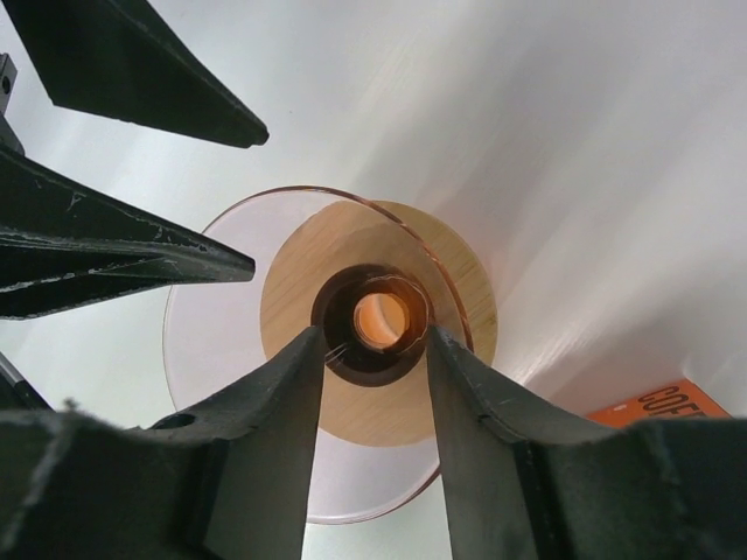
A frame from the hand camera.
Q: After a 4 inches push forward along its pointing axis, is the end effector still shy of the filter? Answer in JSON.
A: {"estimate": false}
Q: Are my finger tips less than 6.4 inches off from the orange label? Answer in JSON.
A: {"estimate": false}
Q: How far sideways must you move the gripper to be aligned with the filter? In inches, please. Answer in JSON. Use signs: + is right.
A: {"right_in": -0.4}
